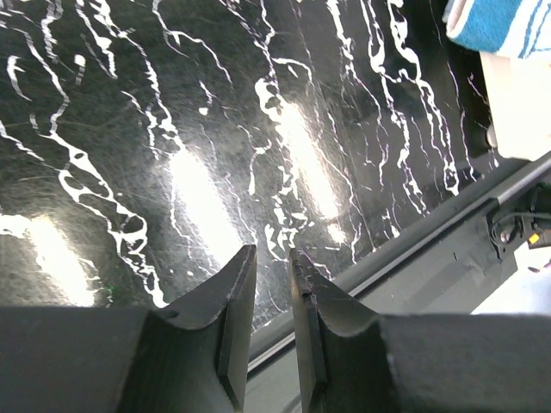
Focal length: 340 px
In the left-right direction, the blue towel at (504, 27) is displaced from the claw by 212 mm to the right.
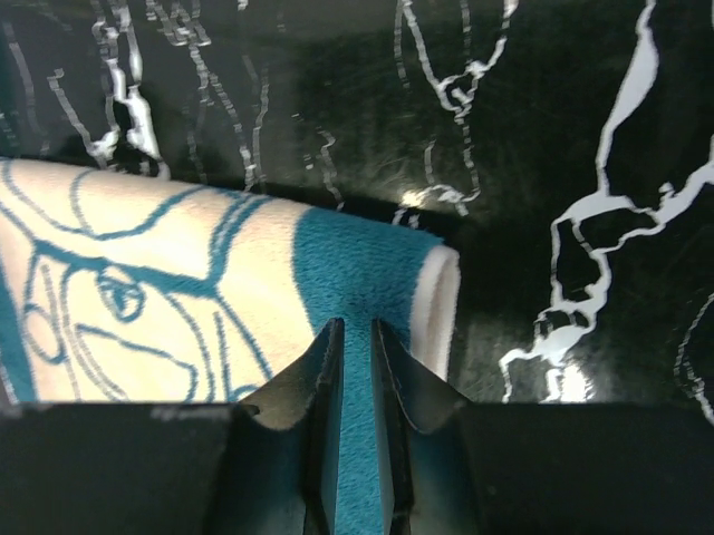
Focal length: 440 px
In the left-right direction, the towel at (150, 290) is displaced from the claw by 105 mm to the left.
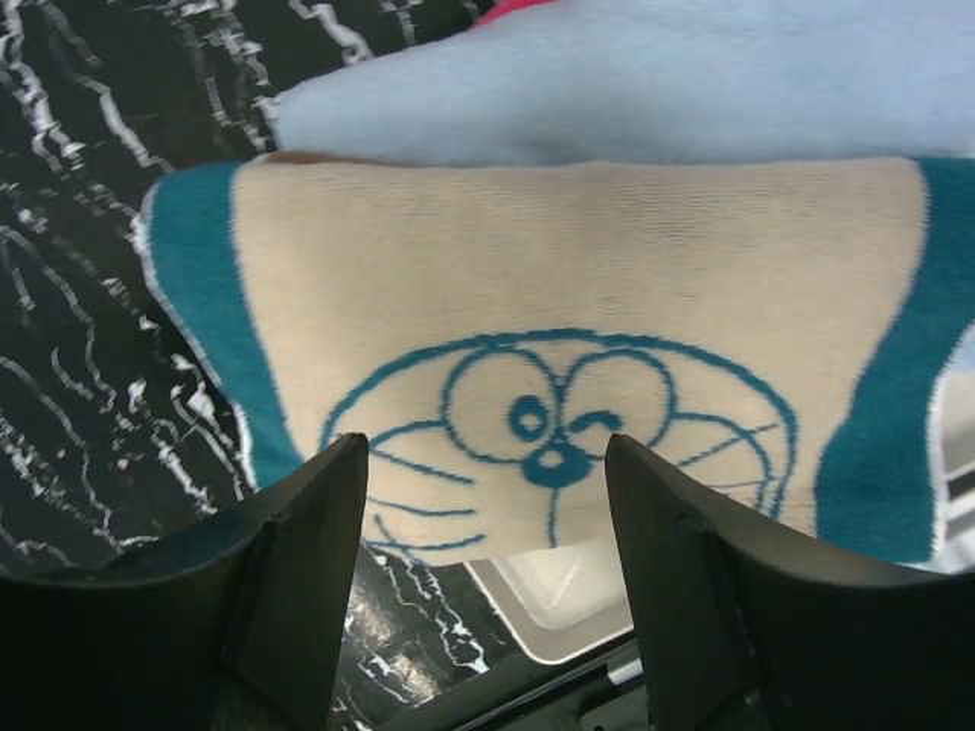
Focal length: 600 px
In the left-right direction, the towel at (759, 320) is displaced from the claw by 103 mm to the right.
